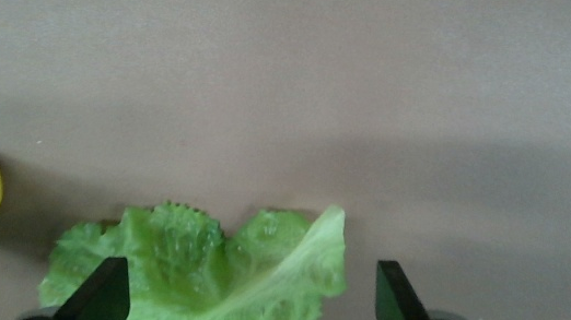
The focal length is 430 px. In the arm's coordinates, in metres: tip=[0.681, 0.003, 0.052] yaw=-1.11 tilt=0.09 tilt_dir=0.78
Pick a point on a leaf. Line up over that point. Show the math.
Leaf: at (205, 280)
Going straight down, the gripper lands at: (262, 241)
Gap right in the picture ≈ -0.029 m
Gap up in the picture ≈ -0.021 m
Picture right, in the arm's axes = (cos(yaw), sin(yaw)) = (cos(-1.11), sin(-1.11)) = (0.445, -0.896)
Picture up, in the arm's axes = (-sin(yaw), cos(yaw)) = (0.896, 0.445)
Move = gap right × picture right + gap up × picture up = -0.029 × (0.445, -0.896) + (-0.021) × (0.896, 0.445) = (-0.032, 0.017) m
Goal = tip + move = (0.681, 0.003) + (-0.032, 0.017) = (0.649, 0.020) m
Distance to move = √((-0.032)² + 0.017²) = 0.036 m
Lined up already (within 0.02 m)? 0.036 ≥ 0.02, so no
